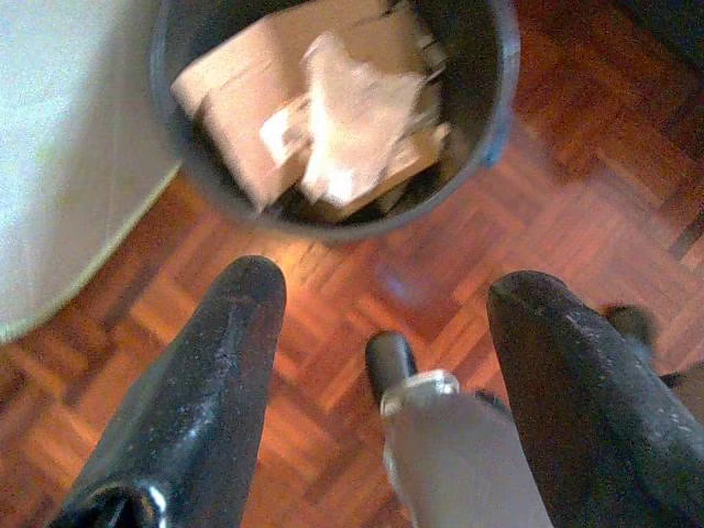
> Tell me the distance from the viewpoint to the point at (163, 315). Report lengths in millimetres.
About 644 mm
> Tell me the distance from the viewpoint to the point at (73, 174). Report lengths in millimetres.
About 475 mm
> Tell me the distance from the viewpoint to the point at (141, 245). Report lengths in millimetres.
About 646 mm
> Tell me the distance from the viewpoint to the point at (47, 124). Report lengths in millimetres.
About 408 mm
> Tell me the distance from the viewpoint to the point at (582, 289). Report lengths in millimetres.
About 644 mm
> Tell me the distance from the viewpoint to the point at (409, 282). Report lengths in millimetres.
About 650 mm
